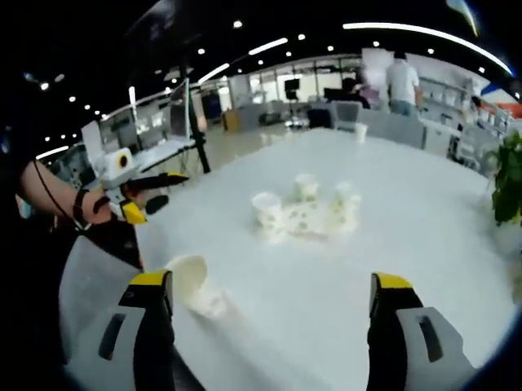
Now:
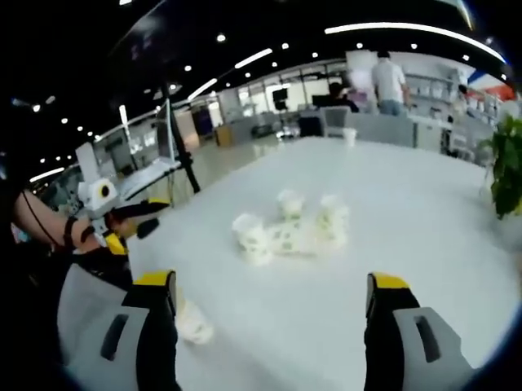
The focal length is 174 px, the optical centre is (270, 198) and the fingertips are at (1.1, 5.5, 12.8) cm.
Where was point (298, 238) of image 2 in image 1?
[313, 219]
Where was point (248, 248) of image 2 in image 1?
[265, 225]
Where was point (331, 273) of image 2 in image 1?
[342, 255]
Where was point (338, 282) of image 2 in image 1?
[348, 264]
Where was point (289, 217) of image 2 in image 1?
[304, 199]
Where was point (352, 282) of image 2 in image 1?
[360, 267]
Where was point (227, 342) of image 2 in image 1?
[238, 317]
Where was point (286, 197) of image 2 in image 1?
[303, 180]
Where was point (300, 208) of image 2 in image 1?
[316, 192]
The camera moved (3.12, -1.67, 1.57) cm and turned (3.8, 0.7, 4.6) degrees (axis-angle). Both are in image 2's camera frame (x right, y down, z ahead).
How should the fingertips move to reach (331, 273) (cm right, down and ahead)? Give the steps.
In image 1: (342, 255)
Lens distortion: too large to triangulate
Depth ≈ 25.7 cm
Right of the camera ≈ 10.2 cm
Down from the camera ≈ 12.5 cm
Offset = (right, down, depth) − fingertips = (10.2, 12.5, 25.7) − (1.1, 5.5, 12.8) = (9.1, 7.0, 12.9) cm
Would closing now pinch that exact spot? no
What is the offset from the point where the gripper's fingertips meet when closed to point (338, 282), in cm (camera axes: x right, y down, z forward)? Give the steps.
In image 1: (348, 264)
Lens distortion: too large to triangulate
Depth ≈ 23.8 cm
Right of the camera ≈ 11.0 cm
Down from the camera ≈ 13.4 cm
Offset = (right, down, depth) − fingertips = (11.0, 13.4, 23.8) − (1.1, 5.5, 12.8) = (9.9, 7.9, 11.0) cm
Would closing now pinch that exact spot? no
